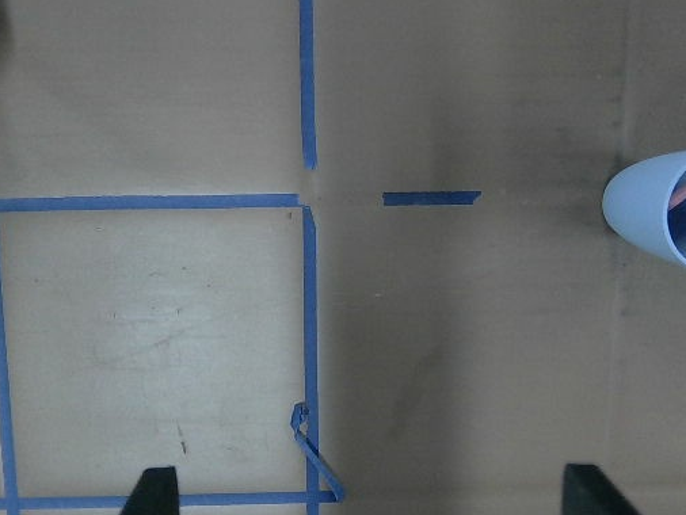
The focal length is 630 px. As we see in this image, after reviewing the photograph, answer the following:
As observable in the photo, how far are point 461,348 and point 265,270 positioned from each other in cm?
16.5

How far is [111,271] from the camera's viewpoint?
0.47 meters

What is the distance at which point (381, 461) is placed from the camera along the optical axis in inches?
19.94

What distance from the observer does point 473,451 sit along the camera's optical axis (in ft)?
1.67

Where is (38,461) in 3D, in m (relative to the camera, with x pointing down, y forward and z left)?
(0.162, 0.494, 0.241)

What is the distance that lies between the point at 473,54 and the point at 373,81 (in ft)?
0.25

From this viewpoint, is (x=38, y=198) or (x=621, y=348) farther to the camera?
(x=621, y=348)

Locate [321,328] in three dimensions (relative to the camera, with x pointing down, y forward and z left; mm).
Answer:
(55, 487, 16)

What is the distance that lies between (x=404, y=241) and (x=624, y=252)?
0.17 m

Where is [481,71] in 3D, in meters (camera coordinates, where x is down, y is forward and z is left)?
(-0.137, 0.461, -0.102)

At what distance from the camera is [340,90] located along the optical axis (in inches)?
18.07

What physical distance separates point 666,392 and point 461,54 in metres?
0.31

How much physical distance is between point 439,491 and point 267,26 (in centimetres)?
38.5

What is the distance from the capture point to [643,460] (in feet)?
1.69

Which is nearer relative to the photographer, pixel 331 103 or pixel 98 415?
pixel 331 103

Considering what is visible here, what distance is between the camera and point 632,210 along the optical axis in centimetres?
42.3

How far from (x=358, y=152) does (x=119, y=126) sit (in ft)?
0.58

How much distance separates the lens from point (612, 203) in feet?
1.51

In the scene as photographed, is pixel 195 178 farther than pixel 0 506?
No

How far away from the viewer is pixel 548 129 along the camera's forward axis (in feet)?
1.54

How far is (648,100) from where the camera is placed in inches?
18.51
